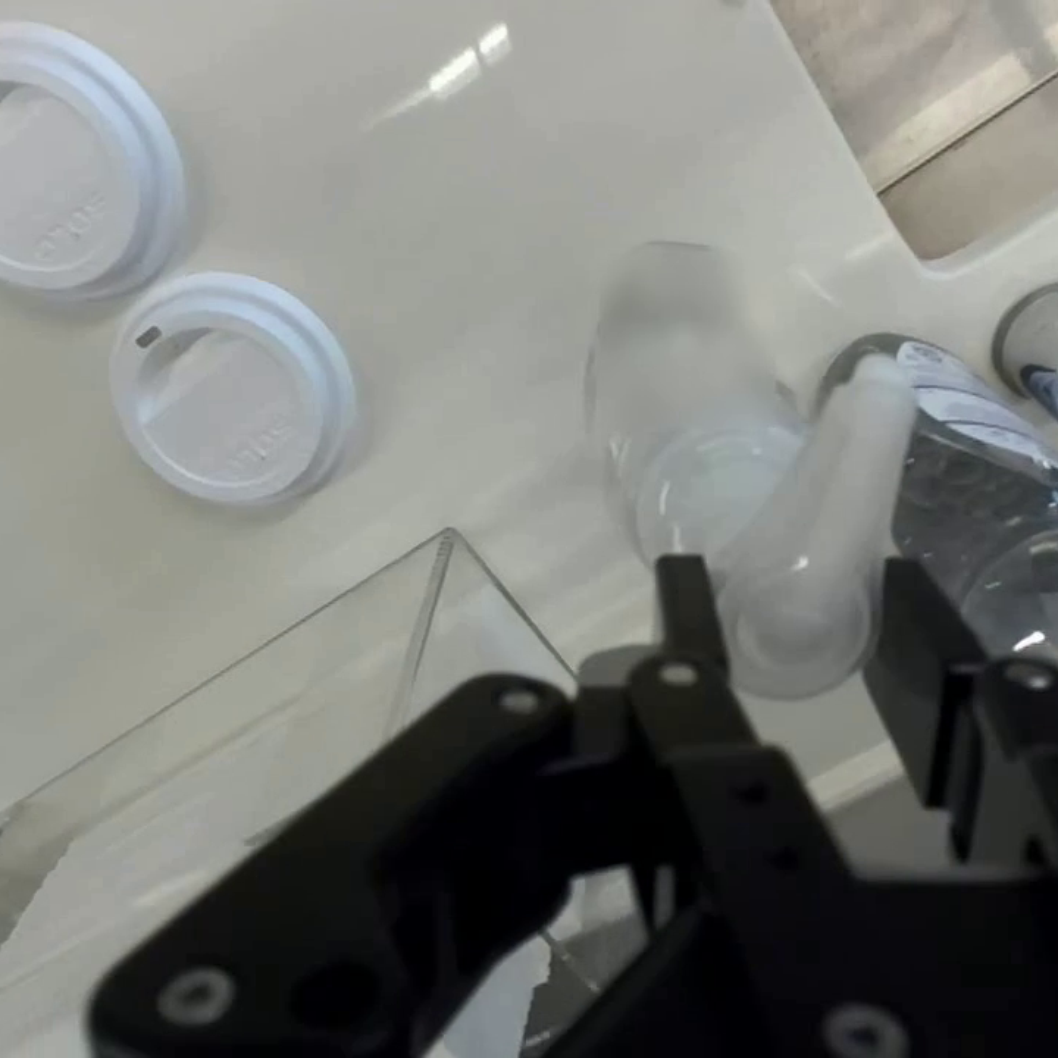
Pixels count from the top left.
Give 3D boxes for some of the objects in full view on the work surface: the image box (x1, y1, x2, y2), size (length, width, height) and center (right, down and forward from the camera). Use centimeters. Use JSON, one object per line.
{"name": "white cup lid", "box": [110, 273, 357, 505], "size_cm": [8.4, 8.3, 1.8], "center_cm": [-10.9, -5.3, 41.1]}

